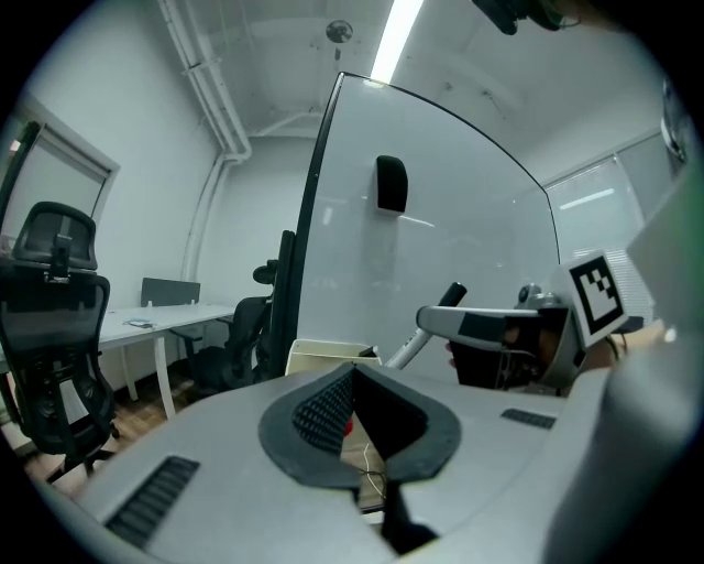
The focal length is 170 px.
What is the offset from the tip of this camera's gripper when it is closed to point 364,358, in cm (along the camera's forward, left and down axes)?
(10.3, -1.0, 5.1)

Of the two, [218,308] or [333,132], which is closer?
[333,132]

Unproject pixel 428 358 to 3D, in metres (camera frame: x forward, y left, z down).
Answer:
(0.291, -0.150, 0.150)

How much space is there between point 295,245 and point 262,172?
7.987ft

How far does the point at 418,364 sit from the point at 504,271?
0.351 m

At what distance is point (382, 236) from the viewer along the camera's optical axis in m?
0.283

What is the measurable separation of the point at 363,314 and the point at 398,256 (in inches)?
4.72

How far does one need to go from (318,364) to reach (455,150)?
0.603 m

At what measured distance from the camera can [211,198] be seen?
1.627 m

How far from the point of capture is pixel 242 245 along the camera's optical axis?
70.55 inches

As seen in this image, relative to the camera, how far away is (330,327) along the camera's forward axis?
25.7 centimetres

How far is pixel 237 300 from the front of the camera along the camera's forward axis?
69.30 inches

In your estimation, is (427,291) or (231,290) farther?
(231,290)

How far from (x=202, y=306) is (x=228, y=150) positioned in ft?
6.660

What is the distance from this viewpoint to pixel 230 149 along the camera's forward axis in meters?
1.545

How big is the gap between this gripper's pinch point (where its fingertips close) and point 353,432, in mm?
139

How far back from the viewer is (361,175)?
0.281 meters

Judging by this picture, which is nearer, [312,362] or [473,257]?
[312,362]

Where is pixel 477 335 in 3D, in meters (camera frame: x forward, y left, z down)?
(0.106, -0.097, 0.041)

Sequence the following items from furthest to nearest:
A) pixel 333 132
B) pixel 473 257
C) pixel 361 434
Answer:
pixel 473 257, pixel 333 132, pixel 361 434

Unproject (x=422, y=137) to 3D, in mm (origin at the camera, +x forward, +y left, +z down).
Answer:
(324, -182, -370)

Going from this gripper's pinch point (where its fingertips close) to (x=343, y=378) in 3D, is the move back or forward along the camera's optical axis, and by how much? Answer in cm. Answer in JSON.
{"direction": "back", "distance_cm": 2.0}

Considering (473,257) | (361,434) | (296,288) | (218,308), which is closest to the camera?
(361,434)

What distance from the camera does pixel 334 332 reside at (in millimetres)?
258

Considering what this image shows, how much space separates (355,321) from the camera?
0.265 m

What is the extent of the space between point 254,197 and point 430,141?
7.282 feet

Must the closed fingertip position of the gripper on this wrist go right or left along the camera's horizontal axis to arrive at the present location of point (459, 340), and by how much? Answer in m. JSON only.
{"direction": "right", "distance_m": 0.079}
